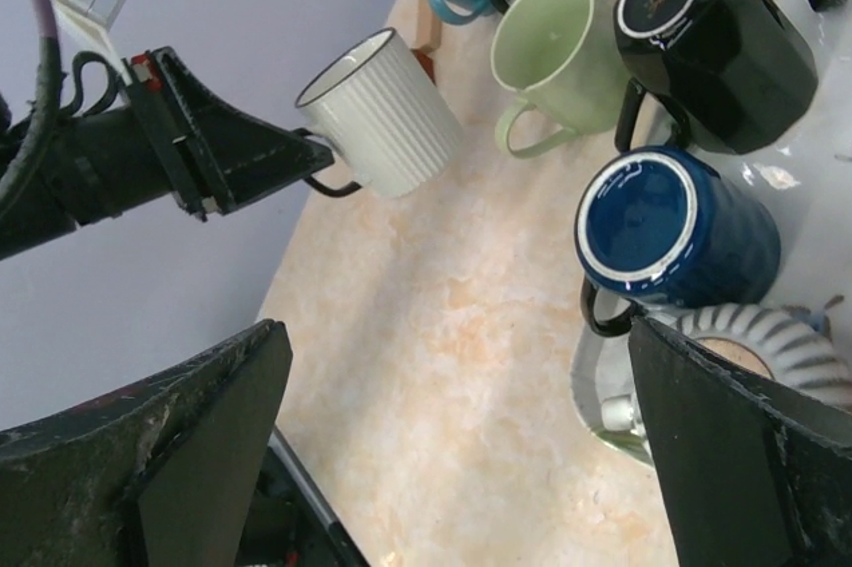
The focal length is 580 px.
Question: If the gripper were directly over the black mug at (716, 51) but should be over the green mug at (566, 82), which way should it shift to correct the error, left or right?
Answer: left

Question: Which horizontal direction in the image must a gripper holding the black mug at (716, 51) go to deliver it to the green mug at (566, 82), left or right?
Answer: left

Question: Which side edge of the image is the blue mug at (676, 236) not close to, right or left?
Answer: left

